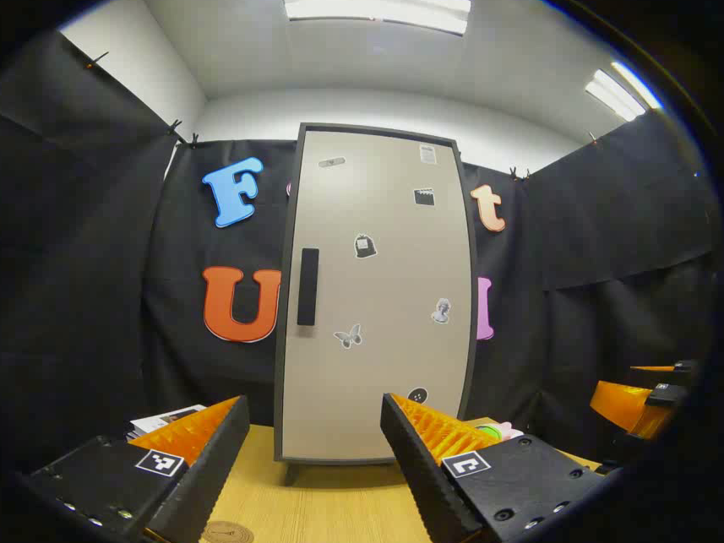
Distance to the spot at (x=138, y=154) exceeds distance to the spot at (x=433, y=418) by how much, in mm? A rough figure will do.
517
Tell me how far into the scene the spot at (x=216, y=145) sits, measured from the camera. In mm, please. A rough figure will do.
990
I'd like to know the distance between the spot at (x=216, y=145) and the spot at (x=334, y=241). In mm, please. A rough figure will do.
991
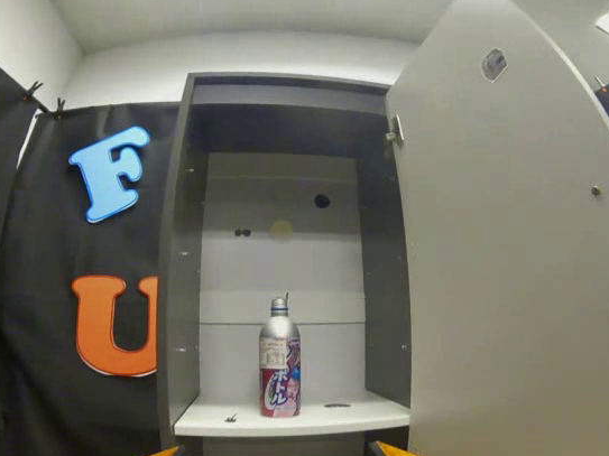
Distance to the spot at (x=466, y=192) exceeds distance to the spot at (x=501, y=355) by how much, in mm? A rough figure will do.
95
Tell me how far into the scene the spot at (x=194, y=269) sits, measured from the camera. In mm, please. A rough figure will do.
656
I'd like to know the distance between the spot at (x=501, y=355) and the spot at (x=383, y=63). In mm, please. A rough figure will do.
1863
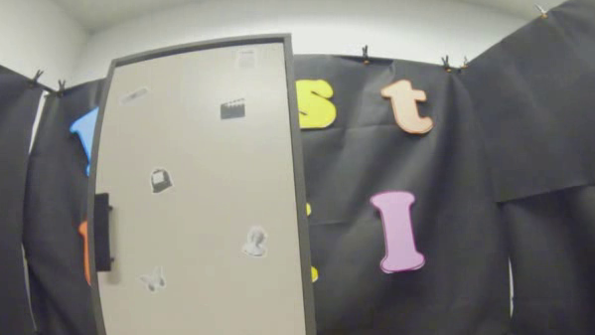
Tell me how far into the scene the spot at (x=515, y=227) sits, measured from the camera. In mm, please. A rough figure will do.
936
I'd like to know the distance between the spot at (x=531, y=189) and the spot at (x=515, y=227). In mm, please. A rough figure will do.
173
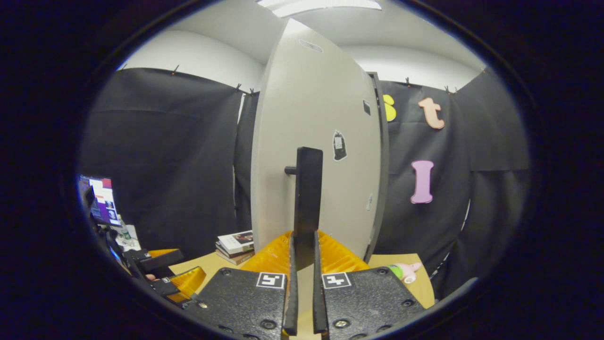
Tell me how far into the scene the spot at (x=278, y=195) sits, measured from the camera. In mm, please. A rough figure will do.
152
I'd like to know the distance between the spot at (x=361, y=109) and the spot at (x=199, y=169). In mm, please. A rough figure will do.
1131
